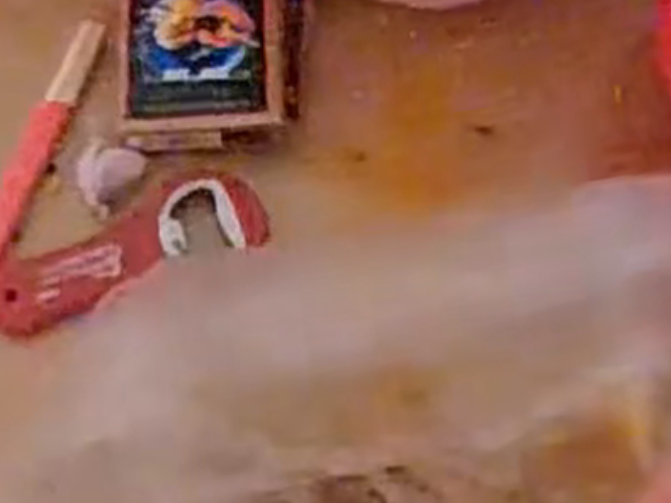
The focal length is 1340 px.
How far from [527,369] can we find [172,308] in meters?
0.12

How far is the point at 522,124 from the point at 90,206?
0.15 meters

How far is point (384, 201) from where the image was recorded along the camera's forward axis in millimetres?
464

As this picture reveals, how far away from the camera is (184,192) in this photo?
1.544 feet

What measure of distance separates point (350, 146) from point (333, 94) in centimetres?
2.1

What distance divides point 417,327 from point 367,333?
16mm

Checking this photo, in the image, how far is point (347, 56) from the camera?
476 millimetres

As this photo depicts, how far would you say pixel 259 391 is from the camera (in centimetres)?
44.3

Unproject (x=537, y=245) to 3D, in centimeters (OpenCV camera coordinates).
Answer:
(6.5, -0.2, 44.2)

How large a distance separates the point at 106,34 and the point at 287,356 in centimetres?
14.0

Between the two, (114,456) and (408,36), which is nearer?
(114,456)

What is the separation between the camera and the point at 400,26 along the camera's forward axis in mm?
473

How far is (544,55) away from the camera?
0.46 m

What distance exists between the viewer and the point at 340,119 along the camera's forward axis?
473 mm

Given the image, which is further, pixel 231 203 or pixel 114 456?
pixel 231 203

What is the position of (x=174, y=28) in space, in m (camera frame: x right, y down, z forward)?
(-0.058, -0.080, 0.475)

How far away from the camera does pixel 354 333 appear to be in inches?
17.68

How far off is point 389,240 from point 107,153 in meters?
0.10

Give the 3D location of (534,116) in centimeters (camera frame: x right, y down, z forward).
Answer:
(6.6, -4.5, 45.3)

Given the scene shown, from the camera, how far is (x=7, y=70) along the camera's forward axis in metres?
0.52
